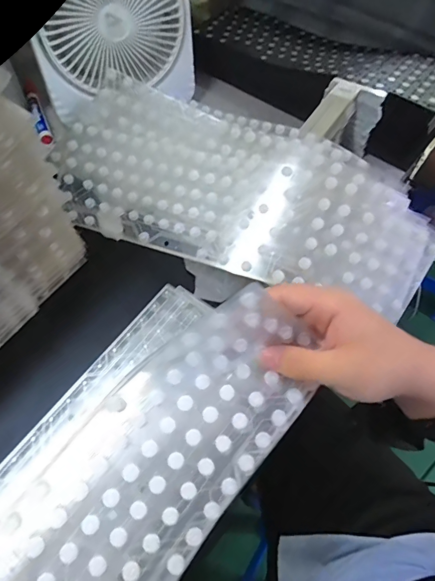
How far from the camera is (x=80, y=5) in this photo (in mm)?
445

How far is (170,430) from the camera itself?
27.7 centimetres

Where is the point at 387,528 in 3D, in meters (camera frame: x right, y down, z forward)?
(0.231, 0.324, 0.544)

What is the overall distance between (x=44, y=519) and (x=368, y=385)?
8.96 inches

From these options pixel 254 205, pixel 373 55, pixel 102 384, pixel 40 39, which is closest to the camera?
pixel 102 384

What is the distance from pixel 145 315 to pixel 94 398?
0.089 meters

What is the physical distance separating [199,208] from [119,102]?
163mm

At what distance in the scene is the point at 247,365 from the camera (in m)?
0.288

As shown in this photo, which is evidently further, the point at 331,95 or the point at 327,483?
the point at 327,483

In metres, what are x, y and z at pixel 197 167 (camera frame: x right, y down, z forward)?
(-0.021, -0.128, 0.416)

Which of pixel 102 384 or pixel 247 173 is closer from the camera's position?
pixel 102 384

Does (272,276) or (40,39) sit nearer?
(272,276)

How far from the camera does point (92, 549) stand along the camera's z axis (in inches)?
9.90

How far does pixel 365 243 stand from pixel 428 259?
0.242 feet

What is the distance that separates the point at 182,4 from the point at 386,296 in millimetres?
417

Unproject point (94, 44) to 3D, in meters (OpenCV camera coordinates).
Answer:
(-0.147, -0.293, 0.476)

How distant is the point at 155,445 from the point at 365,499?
1.384 feet

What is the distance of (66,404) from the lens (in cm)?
33.8

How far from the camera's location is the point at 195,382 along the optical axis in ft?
0.932

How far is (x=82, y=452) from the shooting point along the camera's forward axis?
269mm

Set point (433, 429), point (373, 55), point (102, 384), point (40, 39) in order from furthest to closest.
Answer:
point (373, 55), point (40, 39), point (102, 384), point (433, 429)

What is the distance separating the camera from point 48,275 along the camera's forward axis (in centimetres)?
39.7

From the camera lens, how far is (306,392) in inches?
11.60
